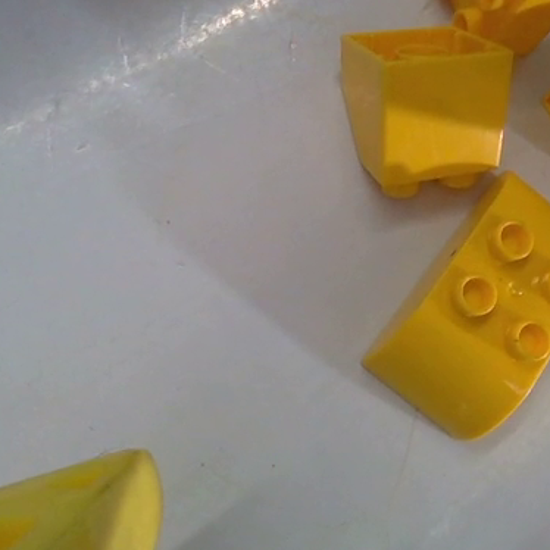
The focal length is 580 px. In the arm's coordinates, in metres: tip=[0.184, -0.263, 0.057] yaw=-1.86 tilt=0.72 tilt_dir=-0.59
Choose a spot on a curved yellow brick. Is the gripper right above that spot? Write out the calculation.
Curved yellow brick: pixel (486, 308)
Where the gripper would land: (316, 456)
Gap right in the picture ≈ 0.033 m
Gap up in the picture ≈ 0.032 m
Picture right, in the arm's axes = (cos(yaw), sin(yaw)) = (cos(-1.86), sin(-1.86)) = (-0.285, -0.958)
Picture up, in the arm's axes = (-sin(yaw), cos(yaw)) = (0.958, -0.285)
Move = gap right × picture right + gap up × picture up = 0.033 × (-0.285, -0.958) + 0.032 × (0.958, -0.285) = (0.021, -0.041) m
New position = tip + move = (0.184, -0.263) + (0.021, -0.041) = (0.205, -0.304) m
Length of the move = √(0.021² + (-0.041)²) = 0.046 m
Lined up (within 0.02 m)? 0.046 ≥ 0.02, so no
